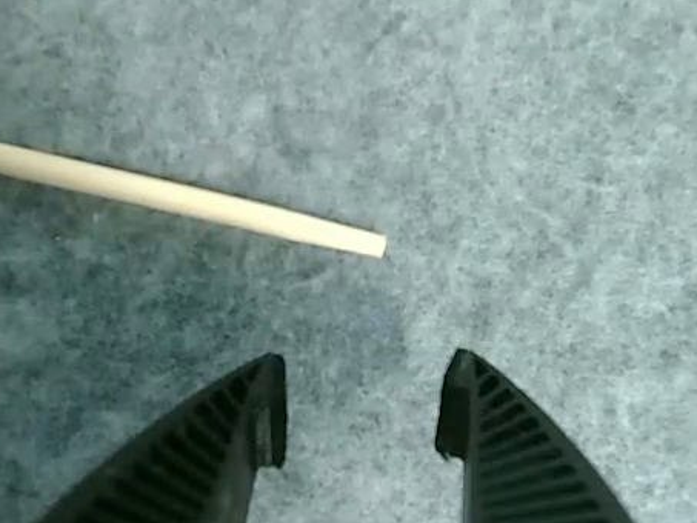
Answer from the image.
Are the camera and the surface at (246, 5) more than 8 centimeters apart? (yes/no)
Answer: yes
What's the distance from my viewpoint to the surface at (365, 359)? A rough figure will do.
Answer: The picture puts the surface at (365, 359) at a depth of 14 centimeters.
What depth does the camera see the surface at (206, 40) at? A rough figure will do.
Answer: The distance between the lens and the surface at (206, 40) is 14 centimeters.
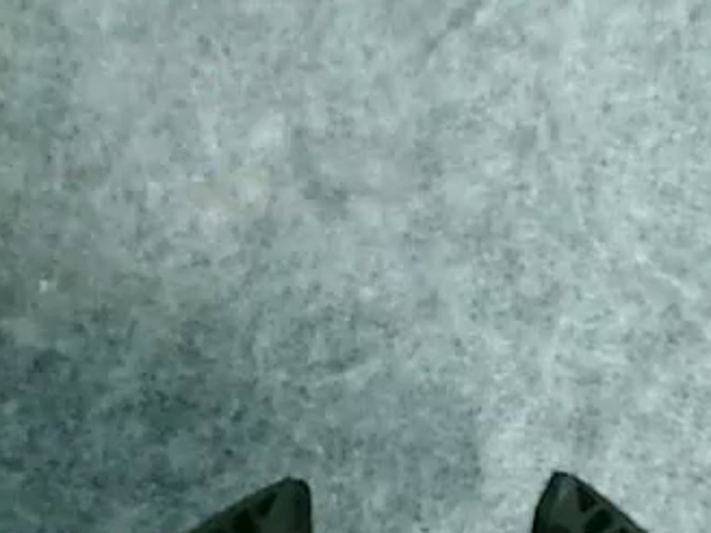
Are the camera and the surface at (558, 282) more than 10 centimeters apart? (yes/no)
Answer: yes
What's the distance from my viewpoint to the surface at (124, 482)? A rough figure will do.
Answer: The picture puts the surface at (124, 482) at a depth of 13 centimeters.
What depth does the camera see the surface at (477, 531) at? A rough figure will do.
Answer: The distance between the lens and the surface at (477, 531) is 14 centimeters.
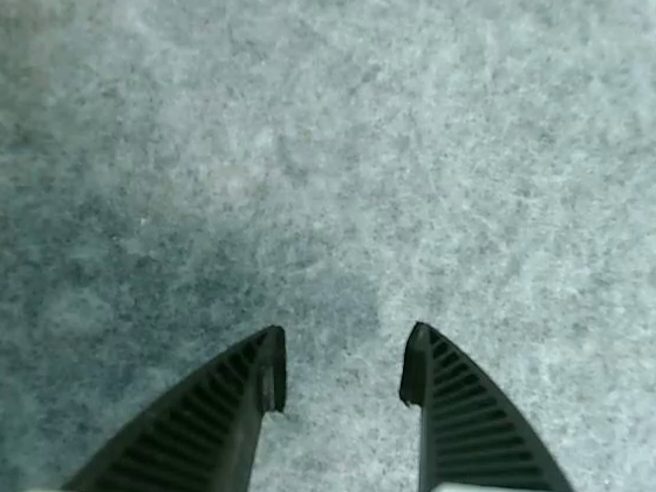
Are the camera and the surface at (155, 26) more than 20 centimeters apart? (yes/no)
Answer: no
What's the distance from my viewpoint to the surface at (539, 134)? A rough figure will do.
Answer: The picture puts the surface at (539, 134) at a depth of 15 centimeters.
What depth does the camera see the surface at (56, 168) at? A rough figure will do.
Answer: The distance between the lens and the surface at (56, 168) is 13 centimeters.
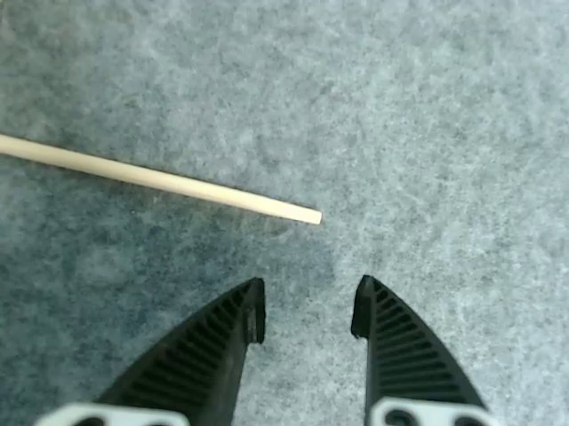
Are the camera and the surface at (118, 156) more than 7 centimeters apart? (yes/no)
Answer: yes
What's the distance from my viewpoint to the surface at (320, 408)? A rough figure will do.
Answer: The picture puts the surface at (320, 408) at a depth of 13 centimeters.
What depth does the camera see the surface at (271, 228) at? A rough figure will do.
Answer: The distance between the lens and the surface at (271, 228) is 14 centimeters.
